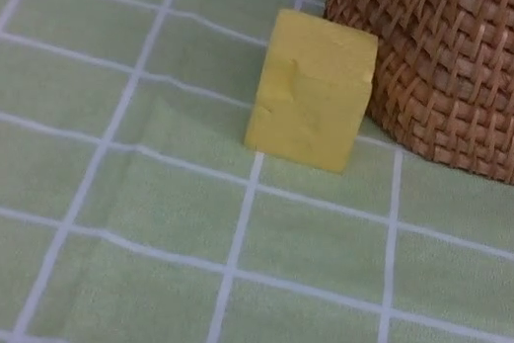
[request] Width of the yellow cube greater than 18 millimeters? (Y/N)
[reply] Y
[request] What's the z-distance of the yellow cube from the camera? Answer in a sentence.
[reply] That's 271 millimeters.
